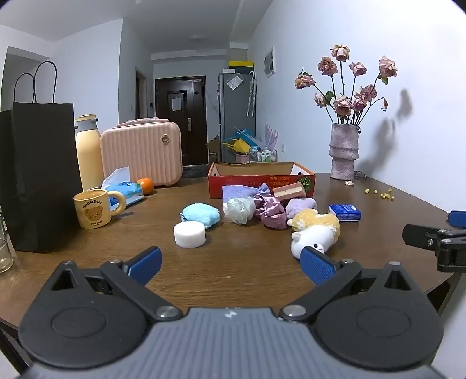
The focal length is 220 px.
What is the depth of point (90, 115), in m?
0.688
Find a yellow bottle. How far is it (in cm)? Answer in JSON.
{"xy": [88, 151], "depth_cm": 69.2}
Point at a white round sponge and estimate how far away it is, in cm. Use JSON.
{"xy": [189, 234], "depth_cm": 38.9}
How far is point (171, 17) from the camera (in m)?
2.368
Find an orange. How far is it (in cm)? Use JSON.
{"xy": [145, 184], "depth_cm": 68.9}
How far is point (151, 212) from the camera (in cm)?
56.3
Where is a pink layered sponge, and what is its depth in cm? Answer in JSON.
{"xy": [289, 190], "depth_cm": 50.9}
